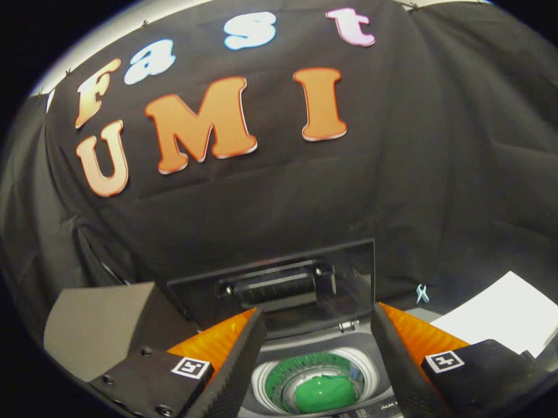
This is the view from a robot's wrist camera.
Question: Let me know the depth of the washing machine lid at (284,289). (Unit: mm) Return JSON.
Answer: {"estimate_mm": 341}

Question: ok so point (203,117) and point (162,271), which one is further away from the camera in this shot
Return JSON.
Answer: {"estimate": "point (162,271)"}

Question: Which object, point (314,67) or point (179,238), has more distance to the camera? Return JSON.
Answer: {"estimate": "point (179,238)"}

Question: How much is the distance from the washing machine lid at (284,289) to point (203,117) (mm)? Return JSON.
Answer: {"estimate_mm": 690}

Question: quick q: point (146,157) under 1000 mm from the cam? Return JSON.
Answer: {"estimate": true}

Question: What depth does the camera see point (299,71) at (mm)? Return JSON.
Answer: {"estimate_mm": 649}

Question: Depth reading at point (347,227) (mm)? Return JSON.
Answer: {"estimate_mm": 887}

